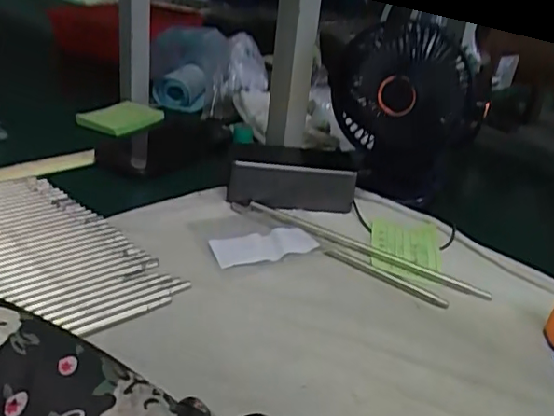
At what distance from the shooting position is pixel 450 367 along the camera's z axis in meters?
0.41

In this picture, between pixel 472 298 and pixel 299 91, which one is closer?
pixel 472 298

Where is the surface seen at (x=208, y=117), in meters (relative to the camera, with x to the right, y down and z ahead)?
(-0.096, -0.127, 0.810)

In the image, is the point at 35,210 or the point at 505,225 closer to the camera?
the point at 35,210

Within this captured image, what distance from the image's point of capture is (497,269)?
540 millimetres

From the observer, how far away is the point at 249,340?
40.4 cm

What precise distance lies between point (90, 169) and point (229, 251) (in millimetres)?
221

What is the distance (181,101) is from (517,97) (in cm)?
57.9

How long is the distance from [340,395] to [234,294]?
120 millimetres

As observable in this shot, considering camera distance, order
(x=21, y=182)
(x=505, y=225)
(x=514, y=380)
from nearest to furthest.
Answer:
(x=514, y=380), (x=21, y=182), (x=505, y=225)

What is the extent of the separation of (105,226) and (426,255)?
11.76 inches

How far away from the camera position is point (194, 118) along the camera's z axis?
80.8cm

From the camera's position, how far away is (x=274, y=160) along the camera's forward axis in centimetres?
57.8

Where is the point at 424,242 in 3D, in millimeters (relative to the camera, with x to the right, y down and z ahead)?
(142, 34, 559)

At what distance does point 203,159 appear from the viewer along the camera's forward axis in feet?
2.26

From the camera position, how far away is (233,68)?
0.83 metres

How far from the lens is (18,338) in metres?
0.21

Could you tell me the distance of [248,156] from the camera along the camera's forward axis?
1.868 feet

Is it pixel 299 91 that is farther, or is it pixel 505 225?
pixel 505 225

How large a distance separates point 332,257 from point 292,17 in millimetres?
255

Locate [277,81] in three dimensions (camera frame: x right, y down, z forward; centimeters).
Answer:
(0.1, -13.6, 62.3)

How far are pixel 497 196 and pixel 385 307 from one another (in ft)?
1.90

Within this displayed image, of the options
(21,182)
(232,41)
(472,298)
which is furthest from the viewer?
(232,41)
